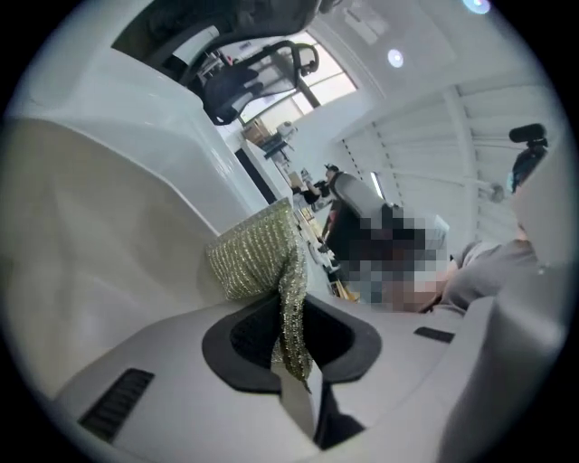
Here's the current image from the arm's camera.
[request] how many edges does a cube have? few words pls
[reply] 12 edges
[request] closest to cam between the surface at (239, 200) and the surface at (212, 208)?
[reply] surface at (212, 208)
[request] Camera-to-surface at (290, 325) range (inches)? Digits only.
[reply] 3.2
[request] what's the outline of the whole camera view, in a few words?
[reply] round, with black corners
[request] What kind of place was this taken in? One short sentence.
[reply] It looks like an indoor workspace or office with a white ceiling and office chairs.
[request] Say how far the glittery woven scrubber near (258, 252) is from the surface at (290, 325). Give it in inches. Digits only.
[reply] 2.4
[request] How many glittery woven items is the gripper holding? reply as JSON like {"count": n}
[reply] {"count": 1}
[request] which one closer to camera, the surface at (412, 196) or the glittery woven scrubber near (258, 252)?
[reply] glittery woven scrubber near (258, 252)
